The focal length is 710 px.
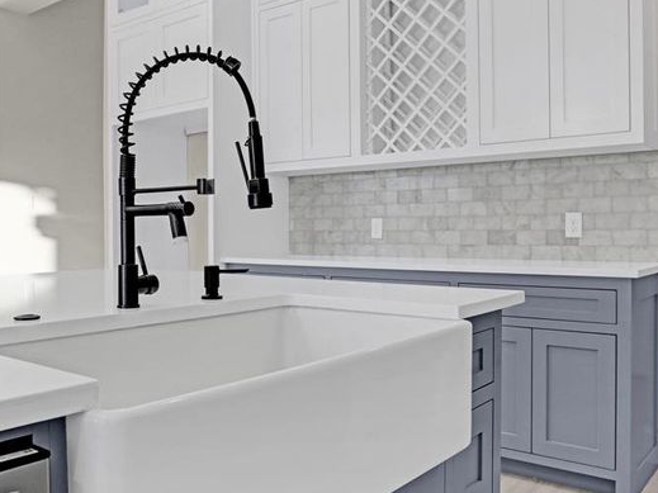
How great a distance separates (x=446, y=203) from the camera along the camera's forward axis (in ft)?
12.3

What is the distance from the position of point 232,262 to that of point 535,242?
60.8 inches

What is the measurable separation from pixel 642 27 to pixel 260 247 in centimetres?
217

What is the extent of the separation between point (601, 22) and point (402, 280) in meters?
1.32

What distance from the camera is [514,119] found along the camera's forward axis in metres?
3.18

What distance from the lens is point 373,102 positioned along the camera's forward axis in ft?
12.0

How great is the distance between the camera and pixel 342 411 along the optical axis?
90 cm

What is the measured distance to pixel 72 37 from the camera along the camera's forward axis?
5677 mm

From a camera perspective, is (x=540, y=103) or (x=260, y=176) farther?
(x=540, y=103)

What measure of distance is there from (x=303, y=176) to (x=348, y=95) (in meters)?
0.70

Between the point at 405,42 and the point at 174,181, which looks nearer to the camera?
the point at 405,42

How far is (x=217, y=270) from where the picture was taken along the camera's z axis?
1482 mm

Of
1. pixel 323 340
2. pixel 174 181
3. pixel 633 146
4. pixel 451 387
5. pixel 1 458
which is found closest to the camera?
pixel 1 458

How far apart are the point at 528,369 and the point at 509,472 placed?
1.54 feet

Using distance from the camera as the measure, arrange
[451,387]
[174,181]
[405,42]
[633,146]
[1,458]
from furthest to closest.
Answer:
[174,181] > [405,42] > [633,146] > [451,387] > [1,458]

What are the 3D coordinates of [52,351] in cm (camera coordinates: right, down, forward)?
(-45, 17, 114)

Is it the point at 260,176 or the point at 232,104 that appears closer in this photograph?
the point at 260,176

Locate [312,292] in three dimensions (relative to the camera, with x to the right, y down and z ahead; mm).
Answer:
(-39, 102, 1601)

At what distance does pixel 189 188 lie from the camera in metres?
1.28

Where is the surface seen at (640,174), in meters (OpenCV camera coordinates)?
(1.34, -0.32, 3.22)

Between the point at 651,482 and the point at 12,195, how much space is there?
4435 mm

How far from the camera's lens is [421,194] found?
3.83 m

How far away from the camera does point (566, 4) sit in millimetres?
3027
